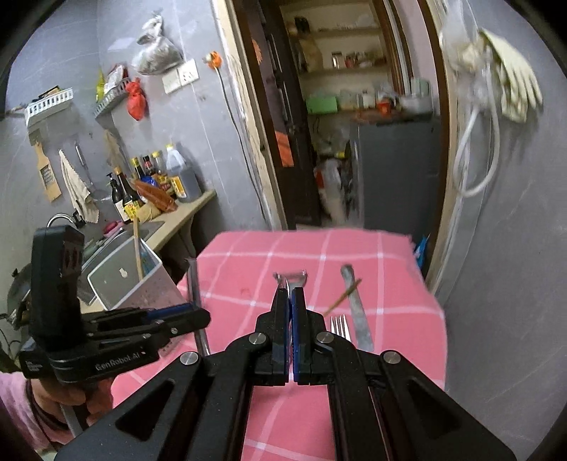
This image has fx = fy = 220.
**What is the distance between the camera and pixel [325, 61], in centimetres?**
139.5 cm

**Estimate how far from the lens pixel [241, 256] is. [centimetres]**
44.6 cm

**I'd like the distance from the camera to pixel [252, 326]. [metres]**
0.322 m

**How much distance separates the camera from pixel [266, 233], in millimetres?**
511 mm

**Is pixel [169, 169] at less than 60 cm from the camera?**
No

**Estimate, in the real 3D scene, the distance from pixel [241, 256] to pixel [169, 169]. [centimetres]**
57.9 cm

